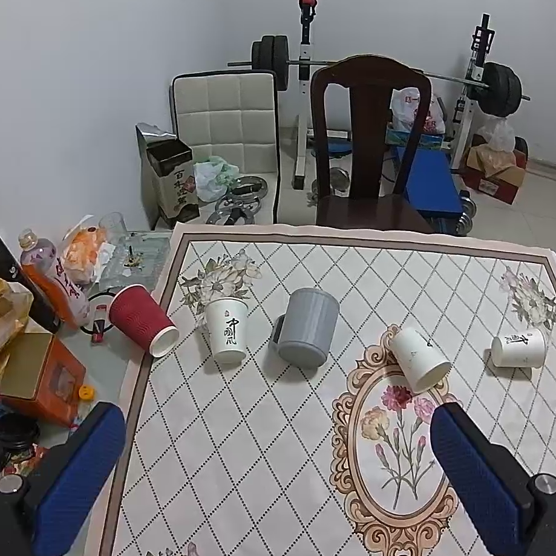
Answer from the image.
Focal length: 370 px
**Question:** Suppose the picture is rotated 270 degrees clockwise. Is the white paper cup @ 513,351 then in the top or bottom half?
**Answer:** top

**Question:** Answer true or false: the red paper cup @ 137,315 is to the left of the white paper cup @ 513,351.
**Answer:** true

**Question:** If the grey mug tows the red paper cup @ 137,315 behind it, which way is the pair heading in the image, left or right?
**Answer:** right

